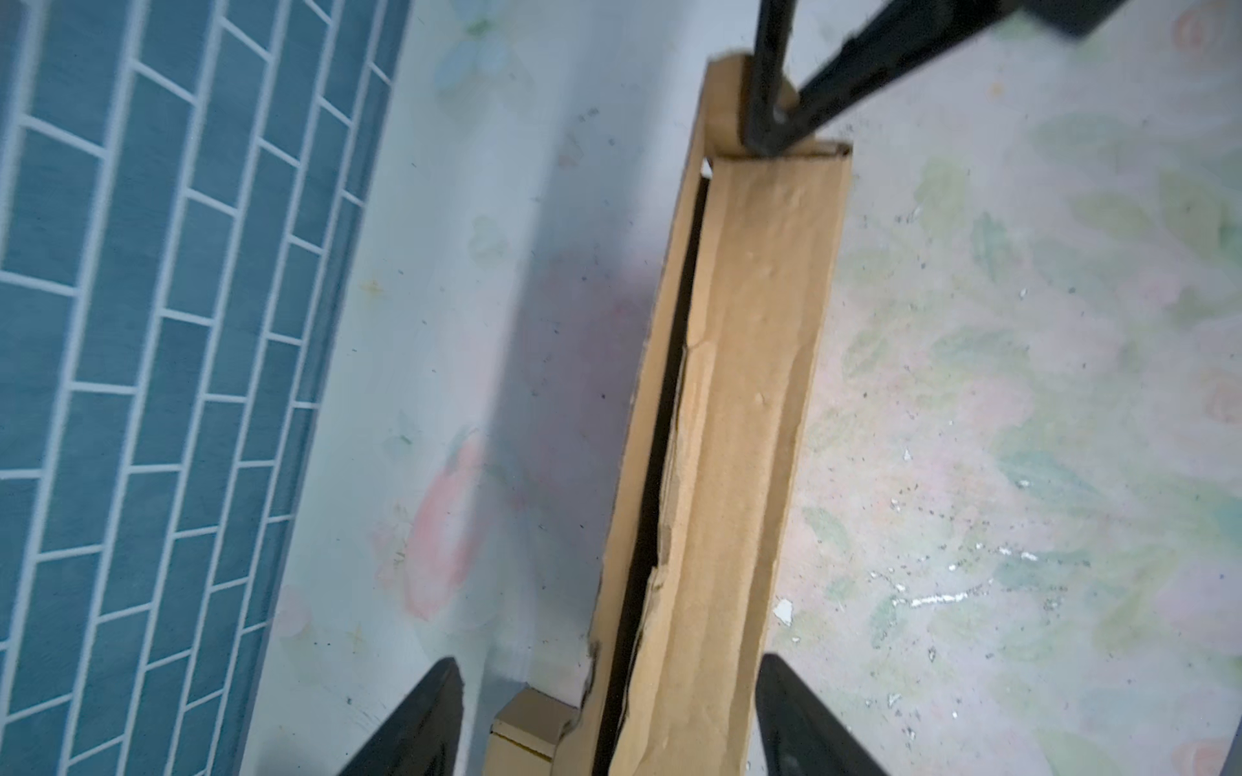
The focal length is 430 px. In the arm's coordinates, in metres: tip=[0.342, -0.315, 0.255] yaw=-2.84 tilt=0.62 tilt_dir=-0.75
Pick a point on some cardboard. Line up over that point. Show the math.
Cardboard: at (692, 551)
Spot straight below the gripper: (662, 582)
Gap right in the picture ≈ 0.011 m
Gap up in the picture ≈ 0.010 m
Picture right, in the arm's axes = (cos(yaw), sin(yaw)) = (cos(-2.84), sin(-2.84)) = (-0.955, -0.297)
Picture up, in the arm's axes = (-sin(yaw), cos(yaw)) = (0.297, -0.955)
Move = gap right × picture right + gap up × picture up = 0.011 × (-0.955, -0.297) + 0.010 × (0.297, -0.955) = (-0.008, -0.013) m
New position = tip + move = (0.342, -0.315) + (-0.008, -0.013) = (0.334, -0.328) m
Distance to move = √((-0.008)² + (-0.013)²) = 0.015 m
Lined up before moving (within 0.02 m)? 0.015 < 0.02, so yes
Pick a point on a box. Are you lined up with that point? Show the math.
Box: at (528, 725)
Spot straight below the gripper: (662, 582)
Gap right in the picture ≈ -0.130 m
Gap up in the picture ≈ -0.145 m
Picture right, in the arm's axes = (cos(yaw), sin(yaw)) = (cos(-2.84), sin(-2.84)) = (-0.955, -0.297)
Picture up, in the arm's axes = (-sin(yaw), cos(yaw)) = (0.297, -0.955)
Move = gap right × picture right + gap up × picture up = -0.130 × (-0.955, -0.297) + (-0.145) × (0.297, -0.955) = (0.081, 0.177) m
New position = tip + move = (0.342, -0.315) + (0.081, 0.177) = (0.423, -0.138) m
Distance to move = √(0.081² + 0.177²) = 0.195 m
Lined up (within 0.02 m)? 0.195 ≥ 0.02, so no
